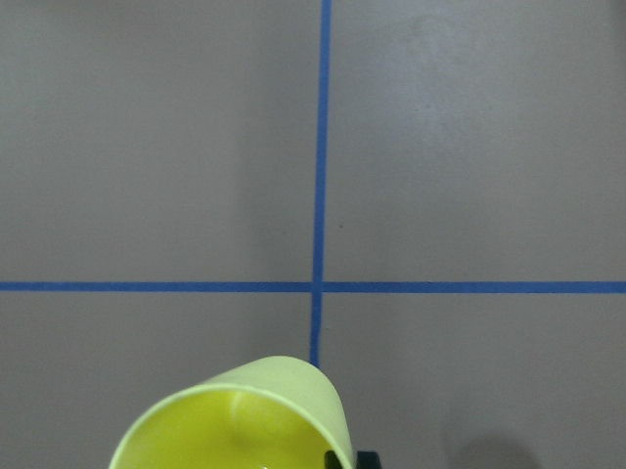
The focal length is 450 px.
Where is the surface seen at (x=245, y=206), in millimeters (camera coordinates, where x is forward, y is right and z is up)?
(448, -68, 26)

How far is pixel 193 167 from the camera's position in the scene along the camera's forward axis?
46.3 centimetres

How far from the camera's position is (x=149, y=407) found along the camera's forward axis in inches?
17.11

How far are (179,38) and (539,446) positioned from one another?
1.713 feet

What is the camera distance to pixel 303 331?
41.9 cm

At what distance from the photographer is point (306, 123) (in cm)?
44.9

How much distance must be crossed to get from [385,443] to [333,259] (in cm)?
16.7

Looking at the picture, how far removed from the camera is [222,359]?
1.407 ft

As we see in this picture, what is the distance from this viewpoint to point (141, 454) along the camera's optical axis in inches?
4.79

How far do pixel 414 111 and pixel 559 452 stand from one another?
32.0cm

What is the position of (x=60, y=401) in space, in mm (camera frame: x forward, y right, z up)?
(453, -255, -170)

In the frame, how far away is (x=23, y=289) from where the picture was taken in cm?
47.5

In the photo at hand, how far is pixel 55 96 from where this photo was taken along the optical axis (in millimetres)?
505

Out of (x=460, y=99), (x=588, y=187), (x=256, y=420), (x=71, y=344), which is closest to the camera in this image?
(x=256, y=420)

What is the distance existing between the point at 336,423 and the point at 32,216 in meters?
0.461

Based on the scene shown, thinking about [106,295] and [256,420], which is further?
[106,295]

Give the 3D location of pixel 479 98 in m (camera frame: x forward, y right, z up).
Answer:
(0.421, 0.155, 0.126)

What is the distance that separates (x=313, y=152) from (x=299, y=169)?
21mm

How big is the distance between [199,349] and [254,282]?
8.4cm

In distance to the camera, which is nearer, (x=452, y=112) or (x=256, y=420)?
(x=256, y=420)

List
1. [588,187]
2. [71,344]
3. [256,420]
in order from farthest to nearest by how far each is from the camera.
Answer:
1. [71,344]
2. [588,187]
3. [256,420]

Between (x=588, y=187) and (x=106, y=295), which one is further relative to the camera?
(x=106, y=295)

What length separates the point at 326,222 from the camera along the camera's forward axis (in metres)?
0.431
